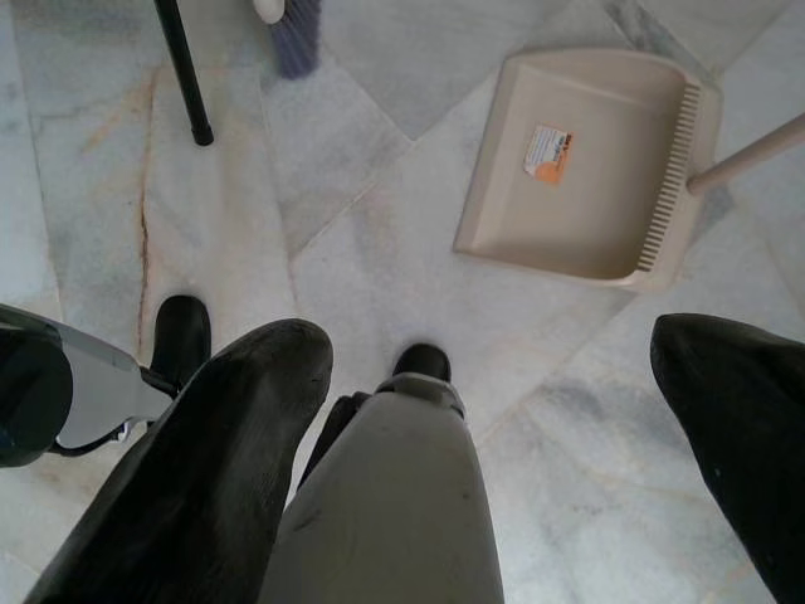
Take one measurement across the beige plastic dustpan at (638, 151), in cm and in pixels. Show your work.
Real size ≈ 25.5 cm
Endpoints: (606, 284), (662, 58)
Apparent size = √((662 − 606)² + (284 − 58)²) = 233 px
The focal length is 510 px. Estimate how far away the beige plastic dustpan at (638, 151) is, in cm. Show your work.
Depth = focal length × real size ÷ apparent size = 510 × 25.5 ÷ 233 = 55.8 cm
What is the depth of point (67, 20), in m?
0.660
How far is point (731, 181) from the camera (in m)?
0.607
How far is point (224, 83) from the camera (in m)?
0.647
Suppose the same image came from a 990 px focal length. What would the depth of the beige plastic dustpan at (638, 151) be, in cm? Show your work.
Depth = focal length × real size ÷ apparent size = 990 × 25.5 ÷ 233 = 108.3 cm
